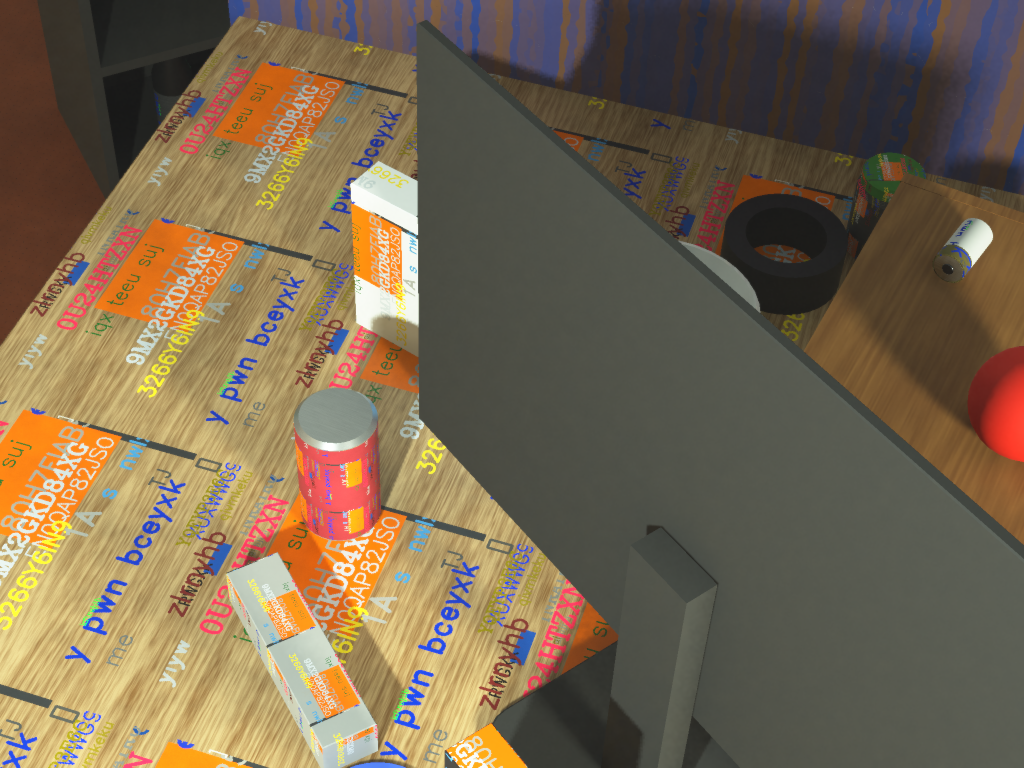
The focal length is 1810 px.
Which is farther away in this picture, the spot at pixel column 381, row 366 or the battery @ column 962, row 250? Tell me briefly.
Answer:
Probably the spot at pixel column 381, row 366.
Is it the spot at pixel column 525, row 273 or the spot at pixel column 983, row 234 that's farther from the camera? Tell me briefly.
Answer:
The spot at pixel column 983, row 234, I'd say.
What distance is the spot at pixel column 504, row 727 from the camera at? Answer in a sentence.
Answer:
The depth is 136 cm.
